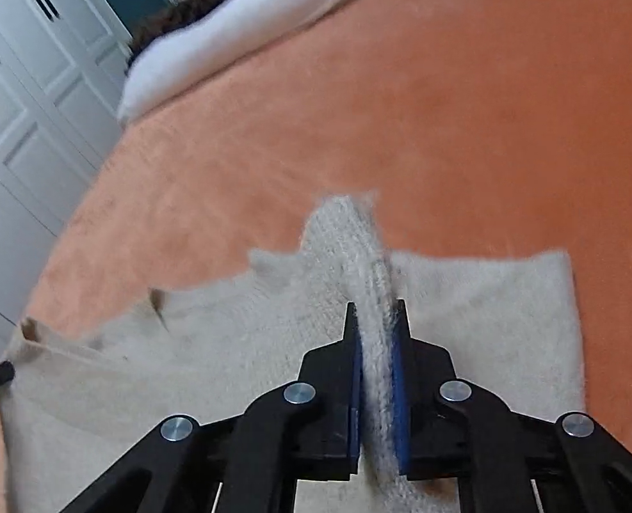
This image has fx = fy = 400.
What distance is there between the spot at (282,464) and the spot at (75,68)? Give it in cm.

206.5 centimeters

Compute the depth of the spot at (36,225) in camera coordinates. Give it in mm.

1253 millimeters

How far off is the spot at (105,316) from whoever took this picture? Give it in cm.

43.4 centimeters

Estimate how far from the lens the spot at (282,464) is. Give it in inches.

2.6 inches

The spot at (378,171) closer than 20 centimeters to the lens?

No

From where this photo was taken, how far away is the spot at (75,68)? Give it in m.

1.498 meters

